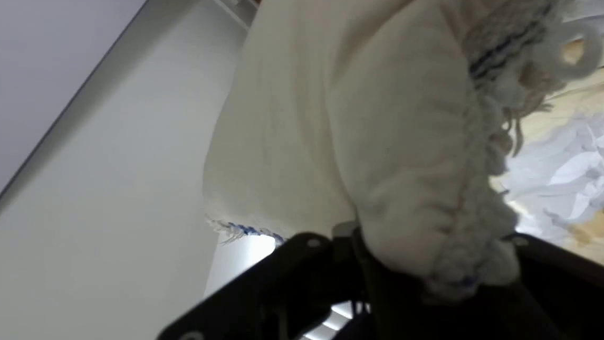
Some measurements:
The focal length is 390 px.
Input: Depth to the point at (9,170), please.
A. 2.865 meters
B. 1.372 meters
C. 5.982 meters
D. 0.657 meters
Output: D. 0.657 meters
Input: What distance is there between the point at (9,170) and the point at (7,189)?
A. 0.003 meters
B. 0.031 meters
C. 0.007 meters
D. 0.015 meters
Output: B. 0.031 meters
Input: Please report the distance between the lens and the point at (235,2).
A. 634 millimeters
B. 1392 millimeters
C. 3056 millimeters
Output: B. 1392 millimeters
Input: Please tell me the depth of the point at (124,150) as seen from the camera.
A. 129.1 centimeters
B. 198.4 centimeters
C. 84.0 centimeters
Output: C. 84.0 centimeters
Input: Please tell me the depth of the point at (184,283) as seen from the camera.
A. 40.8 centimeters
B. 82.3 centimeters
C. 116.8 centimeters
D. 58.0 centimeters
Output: B. 82.3 centimeters
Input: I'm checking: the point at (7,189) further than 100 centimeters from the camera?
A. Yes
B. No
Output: B. No
